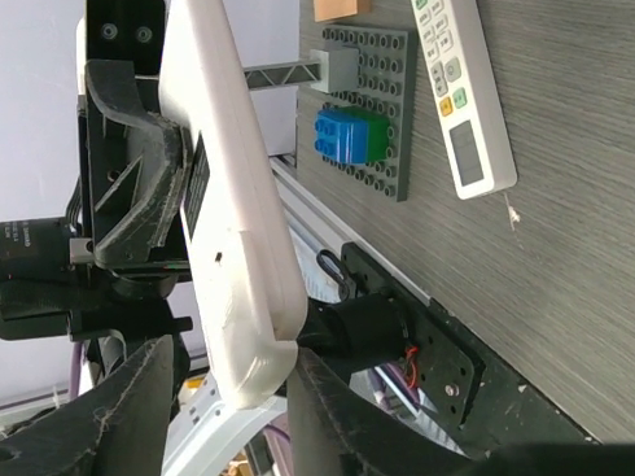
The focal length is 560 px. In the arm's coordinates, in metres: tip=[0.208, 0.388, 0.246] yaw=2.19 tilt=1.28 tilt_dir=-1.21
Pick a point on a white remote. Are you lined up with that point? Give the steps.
White remote: at (451, 43)
Going straight down, the gripper lands at: (233, 353)
Error right in the picture ≈ -0.198 m, ignoring height (the point only appears right of the landing spot because of the viewpoint)
Error up in the picture ≈ 0.023 m
Picture right, in the arm's axes = (cos(yaw), sin(yaw)) = (cos(2.19), sin(2.19)) = (-0.580, 0.814)
Picture up, in the arm's axes = (-sin(yaw), cos(yaw)) = (-0.814, -0.580)
Move = error right × picture right + error up × picture up = -0.198 × (-0.580, 0.814) + 0.023 × (-0.814, -0.580) = (0.096, -0.175) m
Target = tip + move = (0.208, 0.388) + (0.096, -0.175) = (0.304, 0.213) m
Length of the move = √(0.096² + (-0.175)²) = 0.200 m
Lined up (within 0.02 m)? 0.200 ≥ 0.02, so no
